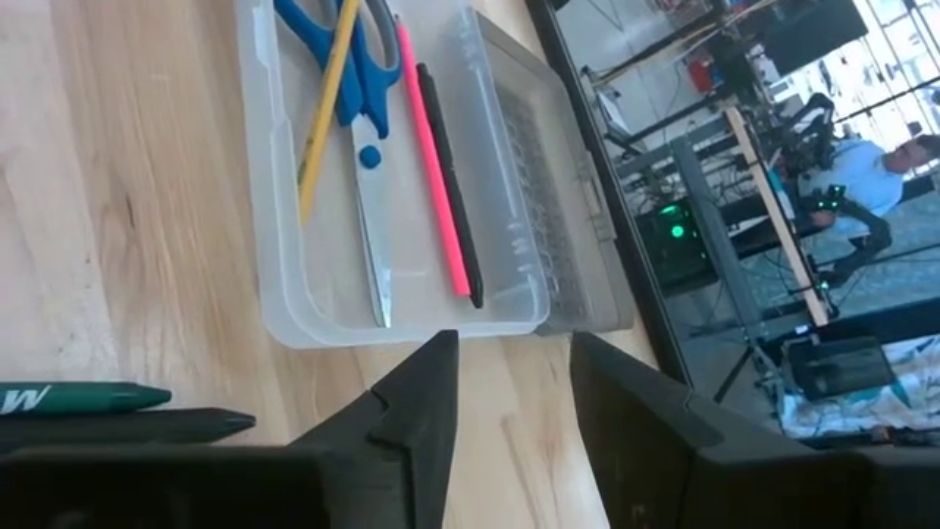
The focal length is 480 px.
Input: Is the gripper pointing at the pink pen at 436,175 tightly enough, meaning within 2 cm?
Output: No.
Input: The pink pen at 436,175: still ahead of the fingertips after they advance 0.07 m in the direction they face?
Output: Yes.
